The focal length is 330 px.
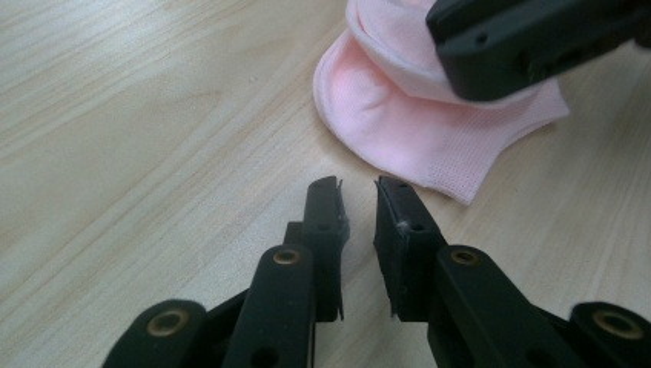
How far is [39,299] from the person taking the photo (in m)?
0.10

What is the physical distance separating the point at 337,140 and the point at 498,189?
0.07 m

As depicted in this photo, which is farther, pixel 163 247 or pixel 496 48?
pixel 163 247

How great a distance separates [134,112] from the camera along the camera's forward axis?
0.413 feet

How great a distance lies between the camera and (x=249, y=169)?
122 mm

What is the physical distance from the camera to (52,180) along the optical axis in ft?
0.37

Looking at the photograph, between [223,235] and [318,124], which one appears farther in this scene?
[318,124]

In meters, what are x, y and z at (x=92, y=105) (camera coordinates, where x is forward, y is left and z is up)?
(0.125, 0.088, 0.030)

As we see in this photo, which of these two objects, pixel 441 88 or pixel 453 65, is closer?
pixel 453 65

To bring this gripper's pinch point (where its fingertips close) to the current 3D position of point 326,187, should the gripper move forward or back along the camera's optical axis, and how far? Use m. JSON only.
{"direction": "back", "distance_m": 0.026}

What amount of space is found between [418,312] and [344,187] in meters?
0.06

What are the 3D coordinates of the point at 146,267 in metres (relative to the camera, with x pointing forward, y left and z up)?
(0.105, 0.057, -0.027)

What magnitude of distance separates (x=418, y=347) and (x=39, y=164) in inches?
5.55

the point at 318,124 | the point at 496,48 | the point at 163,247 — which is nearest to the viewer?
the point at 496,48

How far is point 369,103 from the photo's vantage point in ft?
0.43

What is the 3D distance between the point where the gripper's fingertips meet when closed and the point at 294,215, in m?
0.02

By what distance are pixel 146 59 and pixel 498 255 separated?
0.16 m

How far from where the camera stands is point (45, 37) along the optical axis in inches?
5.30

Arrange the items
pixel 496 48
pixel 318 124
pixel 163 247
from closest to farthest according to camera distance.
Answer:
pixel 496 48
pixel 163 247
pixel 318 124

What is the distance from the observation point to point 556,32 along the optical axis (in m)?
0.08

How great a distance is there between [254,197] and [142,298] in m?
0.05

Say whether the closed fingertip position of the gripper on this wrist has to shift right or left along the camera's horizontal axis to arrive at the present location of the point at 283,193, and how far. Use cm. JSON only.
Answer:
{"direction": "left", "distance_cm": 2.5}

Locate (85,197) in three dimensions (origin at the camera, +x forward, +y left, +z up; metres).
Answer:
(0.112, 0.081, -0.004)

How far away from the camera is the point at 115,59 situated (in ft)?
0.44

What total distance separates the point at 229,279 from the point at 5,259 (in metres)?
0.07

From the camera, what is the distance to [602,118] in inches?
5.83

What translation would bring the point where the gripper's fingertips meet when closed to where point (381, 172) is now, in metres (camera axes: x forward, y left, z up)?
(0.013, -0.011, 0.012)
